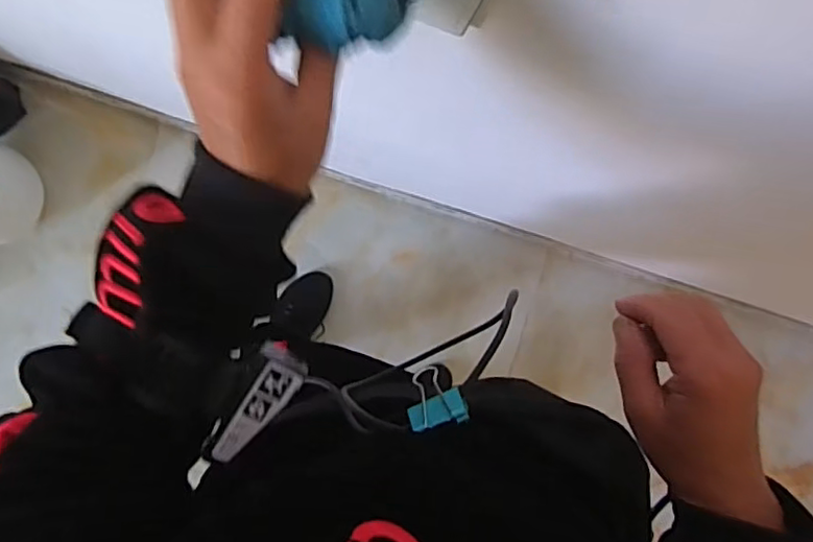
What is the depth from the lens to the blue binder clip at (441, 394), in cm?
36.7
